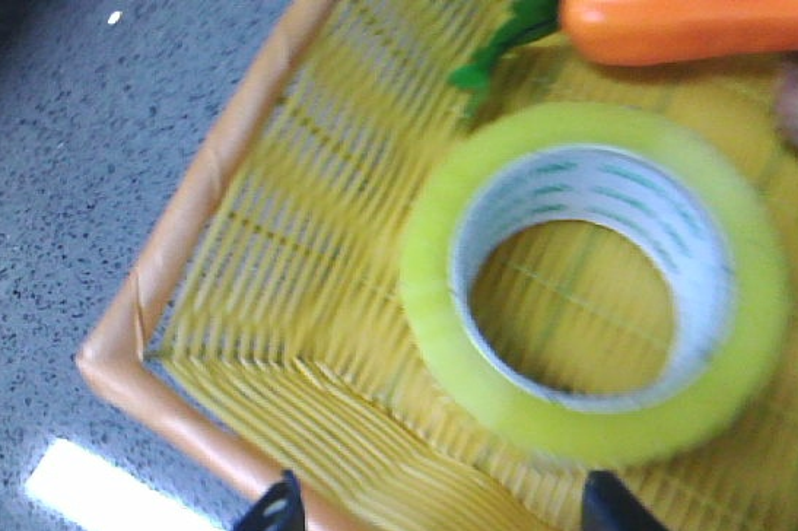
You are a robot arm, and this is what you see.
Question: What gripper opening do I need for the tape?
Answer: 113 millimetres

Question: What's the camera's distance to the yellow basket?
Answer: 241 millimetres

